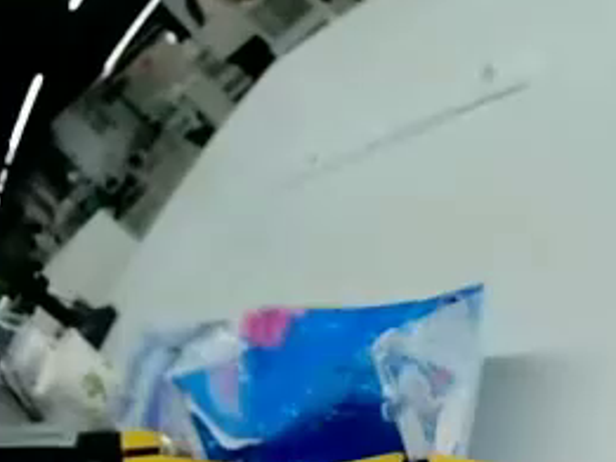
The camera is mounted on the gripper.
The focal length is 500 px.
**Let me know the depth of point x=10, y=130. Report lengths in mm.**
4830

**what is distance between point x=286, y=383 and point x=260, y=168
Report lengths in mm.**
450

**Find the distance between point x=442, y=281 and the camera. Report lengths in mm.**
243

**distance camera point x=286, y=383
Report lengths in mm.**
189

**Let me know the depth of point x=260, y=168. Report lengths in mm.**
616

